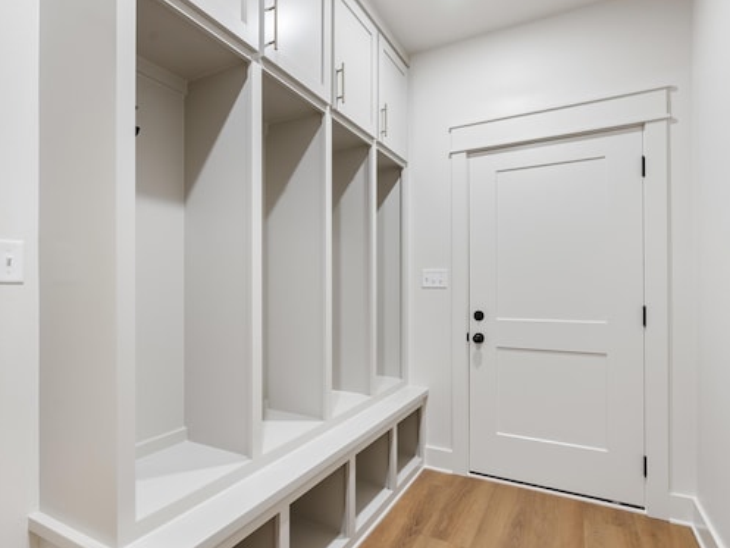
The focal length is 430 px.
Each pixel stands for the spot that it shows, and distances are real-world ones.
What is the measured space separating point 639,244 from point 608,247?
0.14 meters

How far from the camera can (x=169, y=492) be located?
47.7 inches

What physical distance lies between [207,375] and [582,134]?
2285 mm

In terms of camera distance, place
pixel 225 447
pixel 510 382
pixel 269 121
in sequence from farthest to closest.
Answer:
pixel 510 382, pixel 269 121, pixel 225 447

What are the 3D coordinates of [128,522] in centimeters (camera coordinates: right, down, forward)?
(-60, 63, 104)

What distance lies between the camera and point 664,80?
2.29 metres

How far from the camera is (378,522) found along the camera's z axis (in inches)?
82.1

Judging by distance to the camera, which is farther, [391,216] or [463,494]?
[391,216]

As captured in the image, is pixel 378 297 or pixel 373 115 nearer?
pixel 373 115

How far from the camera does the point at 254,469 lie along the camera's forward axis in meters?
1.45

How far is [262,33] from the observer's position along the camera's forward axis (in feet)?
4.99

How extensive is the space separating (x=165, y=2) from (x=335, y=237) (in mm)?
1487

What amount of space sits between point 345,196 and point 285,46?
3.19 ft

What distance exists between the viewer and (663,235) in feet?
7.39

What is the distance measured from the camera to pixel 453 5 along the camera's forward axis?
2418 mm

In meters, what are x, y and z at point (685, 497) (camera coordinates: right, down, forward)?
(1.58, 1.11, 2.17)

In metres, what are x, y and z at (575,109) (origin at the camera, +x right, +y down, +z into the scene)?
(1.15, -0.90, 2.45)

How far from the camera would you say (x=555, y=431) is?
246cm

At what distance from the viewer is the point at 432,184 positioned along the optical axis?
2818 millimetres

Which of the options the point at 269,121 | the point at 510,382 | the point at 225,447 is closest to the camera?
the point at 225,447

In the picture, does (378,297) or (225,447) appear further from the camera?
(378,297)

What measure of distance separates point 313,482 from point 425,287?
154 centimetres

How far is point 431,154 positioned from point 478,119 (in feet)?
1.13
